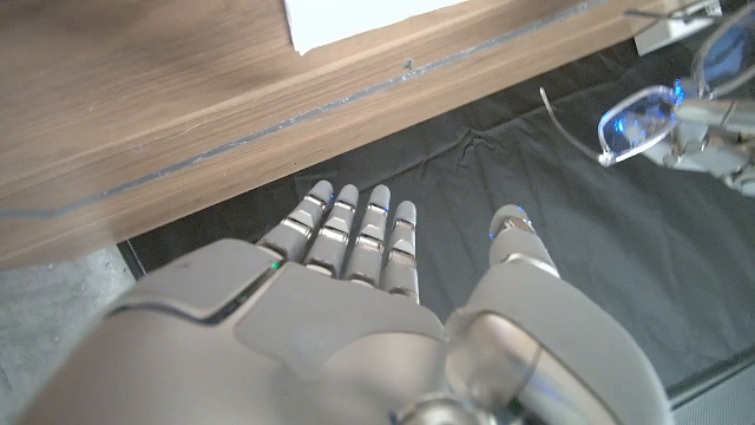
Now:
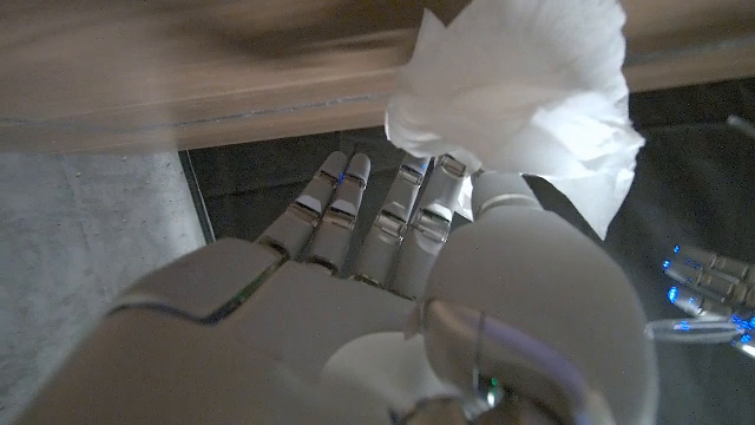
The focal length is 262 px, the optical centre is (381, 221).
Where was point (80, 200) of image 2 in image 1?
out of view
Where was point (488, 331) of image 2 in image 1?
moved
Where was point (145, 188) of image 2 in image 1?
[81, 295]
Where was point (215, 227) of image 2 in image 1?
hidden
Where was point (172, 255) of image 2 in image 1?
hidden
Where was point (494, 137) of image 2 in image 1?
out of view
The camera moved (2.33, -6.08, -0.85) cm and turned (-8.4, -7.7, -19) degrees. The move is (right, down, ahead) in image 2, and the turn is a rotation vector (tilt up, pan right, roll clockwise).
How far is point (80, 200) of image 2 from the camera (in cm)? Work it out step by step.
In image 1: out of view, so can't triangulate
Estimated depth ≈ 45.6 cm
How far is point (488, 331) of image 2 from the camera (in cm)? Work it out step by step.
In image 1: it moved, so can't triangulate
Estimated depth ≈ 5.0 cm
